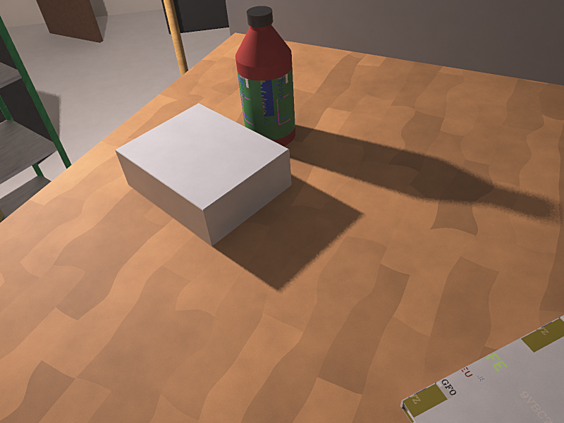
[request] When you look at this picture and think about how far things are from the camera, which would you say is nearer, point [108, 96] or point [255, 34]?
[reply] Point [255, 34]
[request] When you look at this picture and think about how far things are from the camera, which would you say is nearer, point [515, 340] or the box at [206, 170]?
[reply] Point [515, 340]
[request] When you look at this picture and think about how far things are from the camera, which would you say is nearer, point [278, 292] or the bottle at [266, 79]?
[reply] Point [278, 292]
[request] When you look at this picture and think about how far things are from the camera, which would you say is nearer, point [170, 151] or point [558, 350]?
[reply] Point [558, 350]
